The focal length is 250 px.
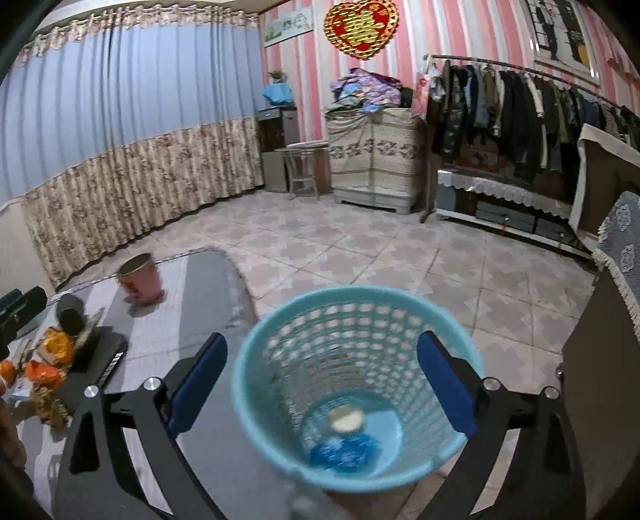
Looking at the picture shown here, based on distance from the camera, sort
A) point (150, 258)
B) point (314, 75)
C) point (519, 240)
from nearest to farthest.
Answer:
point (150, 258) → point (519, 240) → point (314, 75)

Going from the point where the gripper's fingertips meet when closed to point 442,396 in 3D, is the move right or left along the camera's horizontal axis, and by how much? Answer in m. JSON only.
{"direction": "right", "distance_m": 0.046}

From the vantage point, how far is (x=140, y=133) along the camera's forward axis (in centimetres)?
165.3

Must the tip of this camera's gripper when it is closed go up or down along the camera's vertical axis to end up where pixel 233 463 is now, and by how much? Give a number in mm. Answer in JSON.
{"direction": "down", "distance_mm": 132}

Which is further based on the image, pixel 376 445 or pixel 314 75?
pixel 314 75

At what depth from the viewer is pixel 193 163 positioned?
226.7 centimetres

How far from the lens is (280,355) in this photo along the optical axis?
293 mm

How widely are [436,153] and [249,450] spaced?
2.137 meters

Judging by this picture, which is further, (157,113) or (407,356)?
(157,113)

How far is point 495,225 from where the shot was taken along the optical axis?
152.9cm

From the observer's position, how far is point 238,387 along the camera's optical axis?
0.645 ft

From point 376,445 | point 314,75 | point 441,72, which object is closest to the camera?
point 376,445

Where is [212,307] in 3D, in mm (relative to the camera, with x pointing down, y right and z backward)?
(66, -160, -335)

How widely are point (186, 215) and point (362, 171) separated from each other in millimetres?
1972

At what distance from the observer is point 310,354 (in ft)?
1.113

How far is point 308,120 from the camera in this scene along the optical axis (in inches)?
99.09

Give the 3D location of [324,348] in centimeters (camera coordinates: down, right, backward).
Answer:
(12.6, 0.5, -34.9)

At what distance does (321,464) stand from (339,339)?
0.208 metres

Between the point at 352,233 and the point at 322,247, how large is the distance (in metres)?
0.269

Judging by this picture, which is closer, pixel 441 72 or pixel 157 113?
pixel 441 72

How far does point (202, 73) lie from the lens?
1872 millimetres

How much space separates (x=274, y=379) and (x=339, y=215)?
5.964 feet

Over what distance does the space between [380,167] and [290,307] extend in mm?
1820

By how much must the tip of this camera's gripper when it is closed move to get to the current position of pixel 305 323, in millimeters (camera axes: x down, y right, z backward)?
(44, -22, -189)

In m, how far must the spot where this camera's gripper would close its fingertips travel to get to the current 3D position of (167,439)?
0.097

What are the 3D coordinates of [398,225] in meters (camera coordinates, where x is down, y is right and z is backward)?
(-0.272, 0.572, -1.753)

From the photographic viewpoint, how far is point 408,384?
1.084 ft
